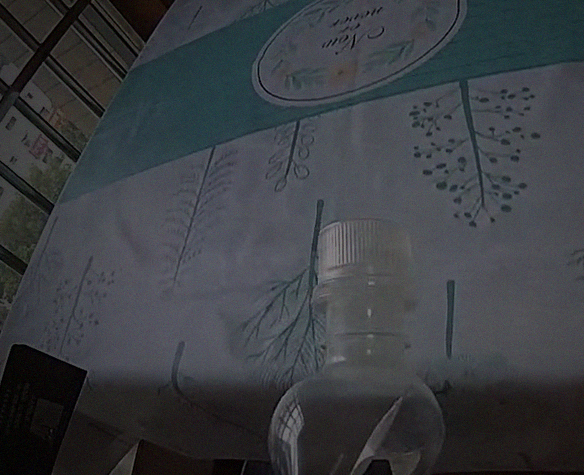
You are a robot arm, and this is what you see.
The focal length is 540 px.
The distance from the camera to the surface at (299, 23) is 52.2 centimeters.
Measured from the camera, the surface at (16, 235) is 78.5 centimeters away.
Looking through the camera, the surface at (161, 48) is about 67.9 centimeters away.
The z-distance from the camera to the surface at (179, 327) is 34.3 centimeters.
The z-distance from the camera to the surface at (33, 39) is 85.1 centimeters.
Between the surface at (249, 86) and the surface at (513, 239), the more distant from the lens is the surface at (249, 86).
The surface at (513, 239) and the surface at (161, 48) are 56.9 centimeters apart.
